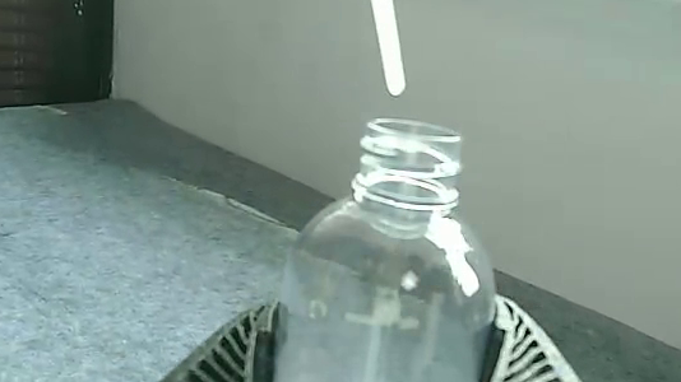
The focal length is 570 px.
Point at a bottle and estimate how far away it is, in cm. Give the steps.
Location: (389, 292)
Endpoints: (279, 307), (487, 334)
Apparent size = sqrt((487 - 279)^2 + (334 - 307)^2) = 210 px
Physical size: about 4.2 cm
Depth = focal length * physical size / apparent size = 570 * 4.2 / 210 = 11.4 cm
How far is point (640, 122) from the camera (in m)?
0.42
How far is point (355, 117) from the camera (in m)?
0.56
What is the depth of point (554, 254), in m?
0.48
